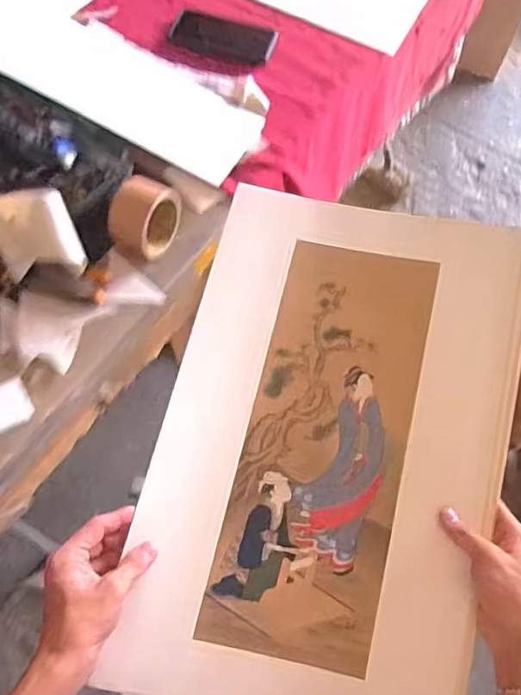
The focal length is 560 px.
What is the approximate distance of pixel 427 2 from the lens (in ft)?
3.427

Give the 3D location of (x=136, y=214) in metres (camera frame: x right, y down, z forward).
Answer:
(-0.155, -0.167, 0.737)

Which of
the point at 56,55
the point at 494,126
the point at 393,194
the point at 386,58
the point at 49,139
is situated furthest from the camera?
the point at 494,126

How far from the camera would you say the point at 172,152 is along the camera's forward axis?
0.822m

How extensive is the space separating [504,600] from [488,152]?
6.468 ft

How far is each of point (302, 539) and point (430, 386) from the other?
0.617 feet

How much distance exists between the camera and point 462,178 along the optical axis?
6.462 ft

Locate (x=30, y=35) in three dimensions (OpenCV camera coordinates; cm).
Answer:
(-33.2, -45.2, 87.6)

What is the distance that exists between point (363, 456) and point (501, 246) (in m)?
0.253

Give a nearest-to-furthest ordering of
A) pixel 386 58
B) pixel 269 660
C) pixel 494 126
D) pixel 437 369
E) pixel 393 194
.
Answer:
1. pixel 269 660
2. pixel 437 369
3. pixel 386 58
4. pixel 393 194
5. pixel 494 126

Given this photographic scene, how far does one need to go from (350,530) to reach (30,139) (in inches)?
24.95

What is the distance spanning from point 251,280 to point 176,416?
16.0 cm

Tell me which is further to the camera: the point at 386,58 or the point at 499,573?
the point at 386,58

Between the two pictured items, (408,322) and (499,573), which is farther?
(408,322)

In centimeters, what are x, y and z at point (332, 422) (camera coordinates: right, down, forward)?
(7.0, 7.3, 53.2)

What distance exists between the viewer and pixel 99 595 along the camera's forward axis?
0.423 m

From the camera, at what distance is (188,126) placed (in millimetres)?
854

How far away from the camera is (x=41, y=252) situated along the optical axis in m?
0.689

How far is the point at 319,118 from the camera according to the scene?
0.898m

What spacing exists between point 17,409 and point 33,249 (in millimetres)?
188

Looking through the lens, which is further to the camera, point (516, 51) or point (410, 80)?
point (516, 51)

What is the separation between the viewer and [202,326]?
56.0 centimetres

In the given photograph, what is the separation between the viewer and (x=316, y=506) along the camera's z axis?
0.508m
